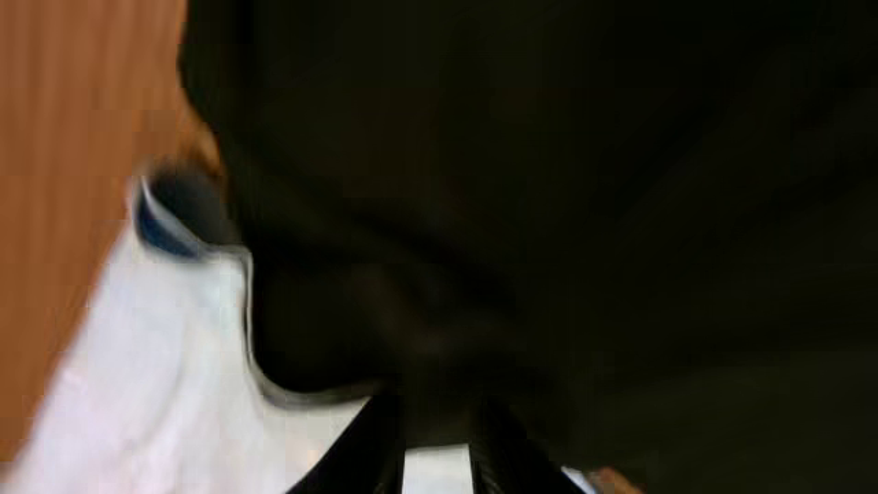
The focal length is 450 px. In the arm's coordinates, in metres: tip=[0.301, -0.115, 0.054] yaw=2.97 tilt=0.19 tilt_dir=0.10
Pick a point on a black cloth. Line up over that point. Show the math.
Black cloth: pixel (553, 184)
Where the gripper would land: (466, 275)
Error right in the image ≈ 0.023 m
Error up in the image ≈ 0.031 m
Image right, in the arm's axes = (cos(yaw), sin(yaw)) = (cos(2.97), sin(2.97)) = (-0.985, 0.171)
Image up, in the arm's axes = (-sin(yaw), cos(yaw)) = (-0.171, -0.985)
Move = error right × image right + error up × image up = 0.023 × (-0.985, 0.171) + 0.031 × (-0.171, -0.985) = (-0.028, -0.027) m
Target = tip + move = (0.301, -0.115) + (-0.028, -0.027) = (0.273, -0.142) m
Length of the move = √((-0.028)² + (-0.027)²) = 0.039 m
Lined up already (within 0.02 m)? 0.039 ≥ 0.02, so no
